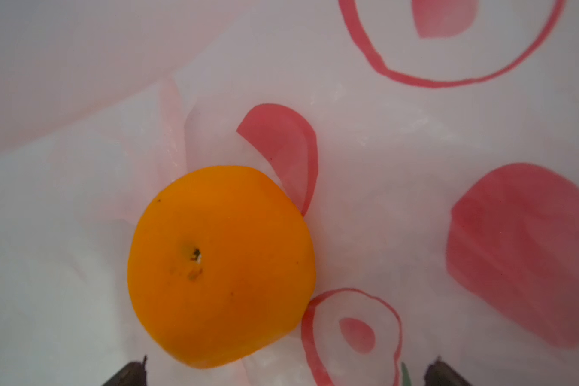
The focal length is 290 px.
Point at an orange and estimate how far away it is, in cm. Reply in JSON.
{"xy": [220, 265], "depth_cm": 10.6}
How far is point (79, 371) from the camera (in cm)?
19.8
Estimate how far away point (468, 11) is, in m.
0.115
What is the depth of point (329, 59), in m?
0.138
